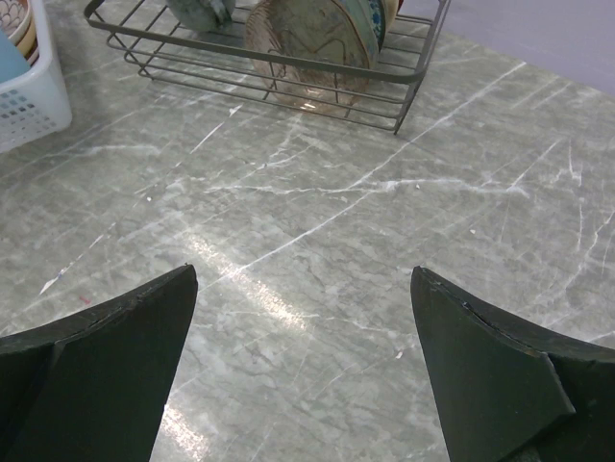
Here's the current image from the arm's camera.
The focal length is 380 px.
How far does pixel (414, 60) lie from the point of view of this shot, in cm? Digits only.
50.2
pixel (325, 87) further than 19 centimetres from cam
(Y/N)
Y
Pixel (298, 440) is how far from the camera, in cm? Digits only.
32.1
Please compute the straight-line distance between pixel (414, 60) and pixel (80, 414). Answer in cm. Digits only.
53.2
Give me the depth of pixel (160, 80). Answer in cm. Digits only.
54.0
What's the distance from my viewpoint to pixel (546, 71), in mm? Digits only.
493
